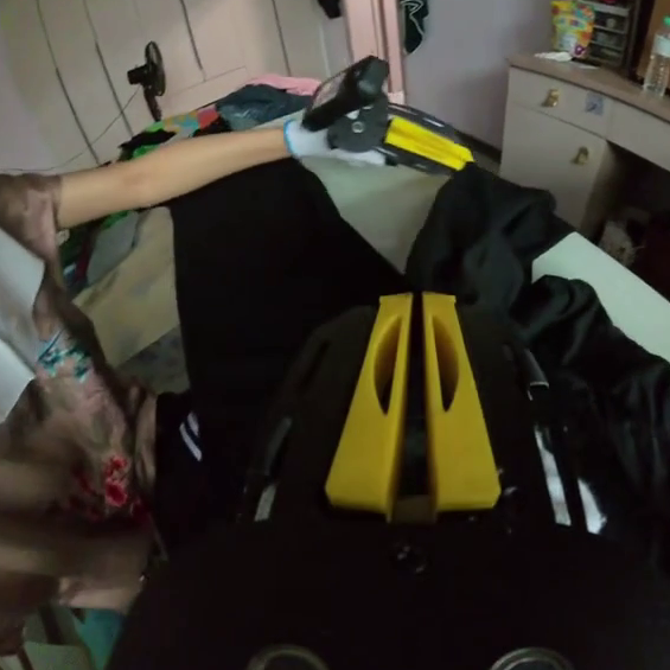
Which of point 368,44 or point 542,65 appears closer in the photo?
point 542,65

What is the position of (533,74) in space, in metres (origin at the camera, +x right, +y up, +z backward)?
(0.655, 0.927, -0.797)

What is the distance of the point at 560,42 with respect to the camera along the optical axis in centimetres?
77.1

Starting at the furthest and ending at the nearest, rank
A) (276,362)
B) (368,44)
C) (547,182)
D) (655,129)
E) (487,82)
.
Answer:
(368,44) > (487,82) > (547,182) > (655,129) > (276,362)

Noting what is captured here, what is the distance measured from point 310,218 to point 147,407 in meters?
0.434

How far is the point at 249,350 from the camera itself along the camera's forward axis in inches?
14.08

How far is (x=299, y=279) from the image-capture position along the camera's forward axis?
0.399 metres

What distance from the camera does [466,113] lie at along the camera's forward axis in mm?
1814

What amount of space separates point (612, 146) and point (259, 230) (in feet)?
3.821

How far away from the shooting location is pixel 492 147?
5.873 feet

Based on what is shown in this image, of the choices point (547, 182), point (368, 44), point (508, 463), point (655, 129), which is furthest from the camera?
point (368, 44)

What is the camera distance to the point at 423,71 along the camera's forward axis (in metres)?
1.928

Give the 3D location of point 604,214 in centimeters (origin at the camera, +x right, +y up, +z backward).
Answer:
(114.2, 51.0, -104.9)

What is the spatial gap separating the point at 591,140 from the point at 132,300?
157.5 centimetres

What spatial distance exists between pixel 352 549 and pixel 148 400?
638 millimetres

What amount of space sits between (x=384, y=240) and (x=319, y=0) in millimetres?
3484

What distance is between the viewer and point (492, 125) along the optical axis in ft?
5.510

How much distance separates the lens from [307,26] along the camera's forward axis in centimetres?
255.9

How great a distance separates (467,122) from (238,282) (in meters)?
2.229

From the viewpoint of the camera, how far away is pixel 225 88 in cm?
283.4

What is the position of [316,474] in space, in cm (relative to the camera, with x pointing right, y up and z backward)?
(-0.5, -2.9, -6.8)
